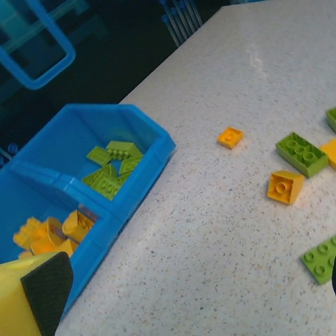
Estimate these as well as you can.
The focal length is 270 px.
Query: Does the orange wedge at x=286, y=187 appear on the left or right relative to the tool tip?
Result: Right
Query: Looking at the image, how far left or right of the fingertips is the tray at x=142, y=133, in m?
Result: Left by 0.100 metres
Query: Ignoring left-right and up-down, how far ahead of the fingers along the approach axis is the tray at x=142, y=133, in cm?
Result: Approx. 35.9 centimetres
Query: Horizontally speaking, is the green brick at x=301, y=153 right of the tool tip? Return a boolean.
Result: True
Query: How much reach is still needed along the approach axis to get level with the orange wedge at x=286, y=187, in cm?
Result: Approx. 21.4 centimetres
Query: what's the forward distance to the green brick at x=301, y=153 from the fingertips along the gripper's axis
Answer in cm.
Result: Approx. 25.2 centimetres
